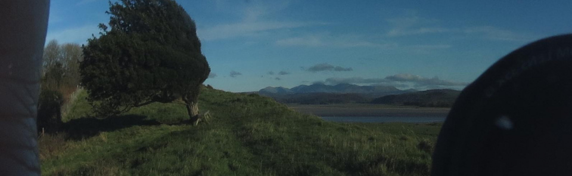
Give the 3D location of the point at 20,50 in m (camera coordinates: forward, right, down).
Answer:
(2.90, -1.36, -0.19)

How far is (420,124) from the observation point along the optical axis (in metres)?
21.5

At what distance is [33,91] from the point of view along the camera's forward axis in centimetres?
301

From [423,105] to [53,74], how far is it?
25.1 metres

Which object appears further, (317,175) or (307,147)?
(307,147)

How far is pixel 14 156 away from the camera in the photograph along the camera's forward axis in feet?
9.37

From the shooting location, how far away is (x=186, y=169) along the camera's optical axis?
10.3 metres

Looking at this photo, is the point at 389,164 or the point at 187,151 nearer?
the point at 389,164

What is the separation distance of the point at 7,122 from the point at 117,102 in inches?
857

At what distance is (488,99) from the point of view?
192 centimetres

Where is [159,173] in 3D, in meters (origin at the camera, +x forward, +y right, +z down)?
(10.41, -2.33, 1.58)

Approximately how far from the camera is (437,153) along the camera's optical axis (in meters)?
1.98

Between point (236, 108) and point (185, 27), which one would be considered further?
point (236, 108)

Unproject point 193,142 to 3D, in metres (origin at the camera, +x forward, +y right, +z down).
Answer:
(14.83, -2.41, 1.43)

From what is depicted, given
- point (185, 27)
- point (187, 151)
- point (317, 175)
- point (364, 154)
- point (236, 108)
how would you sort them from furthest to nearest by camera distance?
point (236, 108)
point (185, 27)
point (187, 151)
point (364, 154)
point (317, 175)

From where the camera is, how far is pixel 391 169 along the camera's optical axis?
890 centimetres

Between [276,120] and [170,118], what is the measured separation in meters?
9.89

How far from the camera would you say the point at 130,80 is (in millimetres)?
23125

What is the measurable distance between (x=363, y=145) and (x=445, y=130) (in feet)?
35.8

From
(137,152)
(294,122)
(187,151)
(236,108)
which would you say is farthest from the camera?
(236,108)

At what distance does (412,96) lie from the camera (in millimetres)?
19016

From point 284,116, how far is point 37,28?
21198mm

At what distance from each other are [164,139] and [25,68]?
15942mm
